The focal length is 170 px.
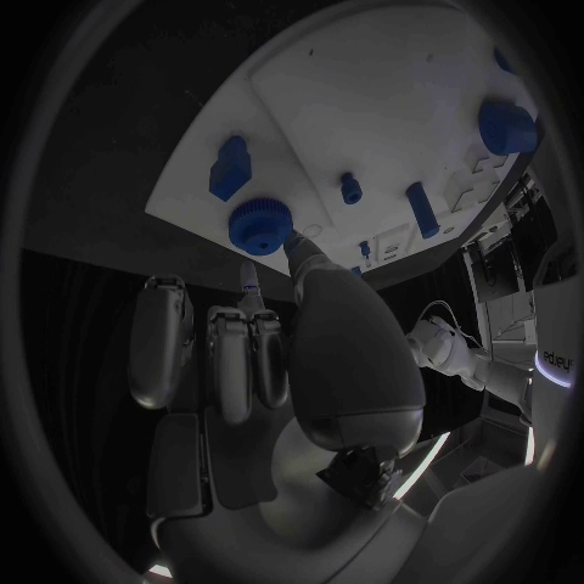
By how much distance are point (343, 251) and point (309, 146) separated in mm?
185

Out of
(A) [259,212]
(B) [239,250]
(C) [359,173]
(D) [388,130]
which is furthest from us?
(B) [239,250]

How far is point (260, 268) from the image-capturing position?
250 millimetres

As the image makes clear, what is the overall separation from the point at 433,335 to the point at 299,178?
424 mm

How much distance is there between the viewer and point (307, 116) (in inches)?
2.38

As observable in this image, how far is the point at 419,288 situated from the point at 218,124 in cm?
162.2

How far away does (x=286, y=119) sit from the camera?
0.06 metres

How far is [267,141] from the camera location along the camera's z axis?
0.267 feet

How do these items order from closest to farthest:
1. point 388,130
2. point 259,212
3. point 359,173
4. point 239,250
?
point 388,130, point 359,173, point 259,212, point 239,250

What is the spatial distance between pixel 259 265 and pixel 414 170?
210 millimetres

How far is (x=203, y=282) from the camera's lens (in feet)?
0.86

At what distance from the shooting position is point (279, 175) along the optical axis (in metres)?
0.11

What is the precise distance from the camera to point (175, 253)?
0.17m

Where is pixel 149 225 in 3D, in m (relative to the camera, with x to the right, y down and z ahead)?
(-0.133, -0.050, 0.117)

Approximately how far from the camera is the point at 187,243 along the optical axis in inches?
6.28

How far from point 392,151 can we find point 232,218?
12.6 cm

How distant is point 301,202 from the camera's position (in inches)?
5.35

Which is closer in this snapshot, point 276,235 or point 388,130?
point 388,130

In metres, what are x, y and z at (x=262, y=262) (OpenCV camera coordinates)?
(-0.037, -0.033, 0.227)

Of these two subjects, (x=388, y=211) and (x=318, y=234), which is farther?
(x=318, y=234)

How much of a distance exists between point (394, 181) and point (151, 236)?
0.23 metres

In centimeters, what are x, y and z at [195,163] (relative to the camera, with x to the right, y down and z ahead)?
(-5.9, -6.5, 8.1)

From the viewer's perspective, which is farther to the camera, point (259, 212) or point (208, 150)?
point (259, 212)
